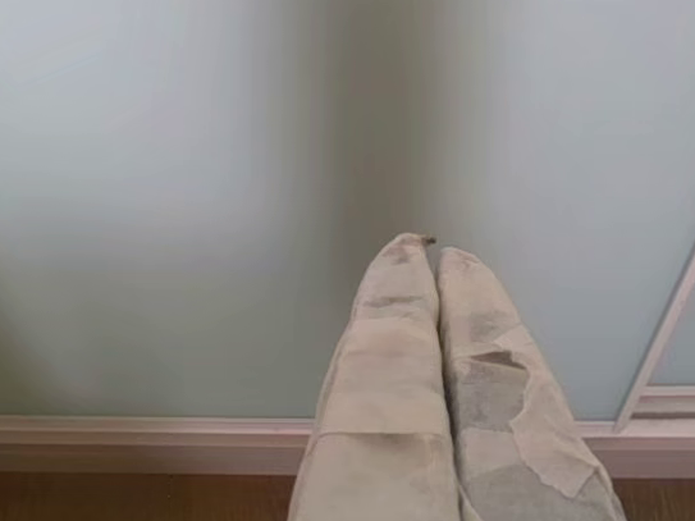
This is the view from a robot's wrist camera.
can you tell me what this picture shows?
two worn, off-white wrapped gripper fingers point toward a smooth pale frosted panel with a light frame along its bottom, above a brown floor.

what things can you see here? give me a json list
["two cloth-wrapped gripper fingers", "frosted panel", "light-coloured frame", "brown floor"]

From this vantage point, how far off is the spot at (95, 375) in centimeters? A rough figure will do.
73 centimeters

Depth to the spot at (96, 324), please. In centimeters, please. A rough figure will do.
67 centimeters

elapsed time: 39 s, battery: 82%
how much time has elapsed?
39 s

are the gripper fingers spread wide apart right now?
no, they're close together

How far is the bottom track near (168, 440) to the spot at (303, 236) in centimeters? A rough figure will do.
32 centimeters

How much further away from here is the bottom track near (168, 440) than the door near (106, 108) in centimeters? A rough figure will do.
29 centimeters

